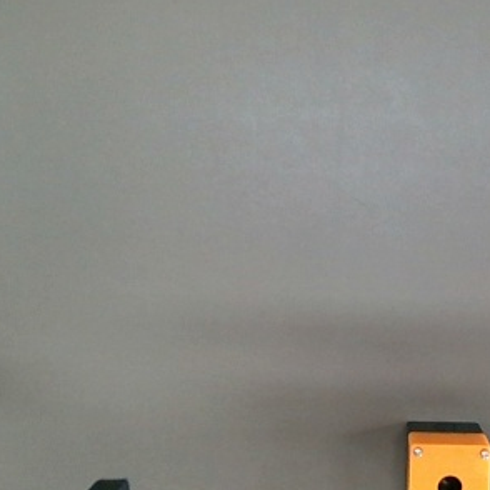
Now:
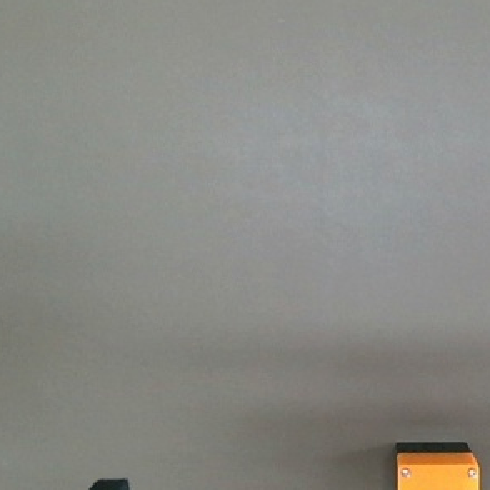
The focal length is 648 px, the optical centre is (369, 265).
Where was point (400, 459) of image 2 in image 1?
[412, 438]
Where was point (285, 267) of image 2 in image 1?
[300, 241]
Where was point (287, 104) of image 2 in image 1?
[306, 74]
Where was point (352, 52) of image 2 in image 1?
[374, 22]
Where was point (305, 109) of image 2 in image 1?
[325, 80]
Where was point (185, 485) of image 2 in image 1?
[194, 459]
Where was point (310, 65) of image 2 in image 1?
[331, 35]
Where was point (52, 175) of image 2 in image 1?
[64, 141]
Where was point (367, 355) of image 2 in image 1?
[381, 333]
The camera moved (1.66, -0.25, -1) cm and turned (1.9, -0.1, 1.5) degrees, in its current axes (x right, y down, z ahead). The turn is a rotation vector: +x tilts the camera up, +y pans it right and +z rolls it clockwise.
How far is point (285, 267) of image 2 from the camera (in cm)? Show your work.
Same point in image 1: (300, 241)
Lens distortion: small
Corrected for the turn = (300, 241) rotated by (-1.9, 0.1, -1.5) degrees = (301, 264)
Parallax in x = 301 - 285 = 16 px
Pixels from centre = 301 - 369 = -68 px
Depth = (focal length · move right - pixels from centre · move ahead) / parallax = (648 · 1.66 - (-68) · (-1)) / 16 = (1075.68 - 68) / 16 = 1007.68 / 16 = 63.0 cm
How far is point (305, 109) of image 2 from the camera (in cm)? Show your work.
Same point in image 1: (325, 80)
Lens distortion: small
Corrected for the turn = (325, 80) rotated by (-1.9, 0.1, -1.5) degrees = (322, 104)
Parallax in x = 322 - 305 = 17 px
Pixels from centre = 322 - 369 = -47 px
Depth = (focal length · move right - pixels from centre · move ahead) / parallax = (648 · 1.66 - (-47) · (-1)) / 17 = (1075.68 - 47) / 17 = 1028.68 / 17 = 60.5 cm
